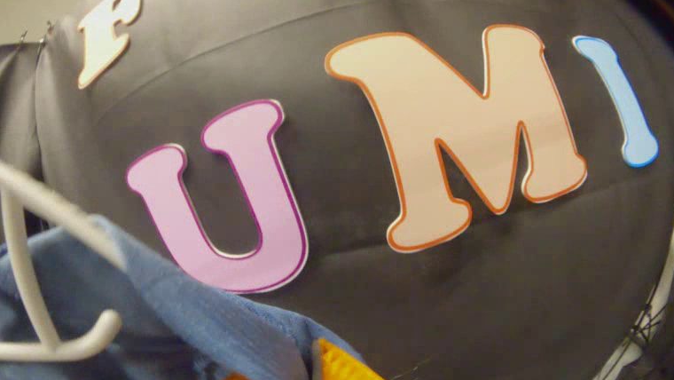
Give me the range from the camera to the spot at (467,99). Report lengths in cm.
Roughly 30.8 centimetres.
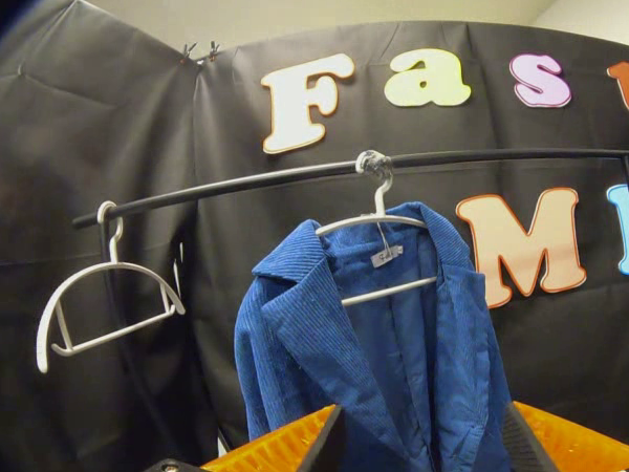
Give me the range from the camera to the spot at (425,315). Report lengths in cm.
Roughly 40.1 centimetres.
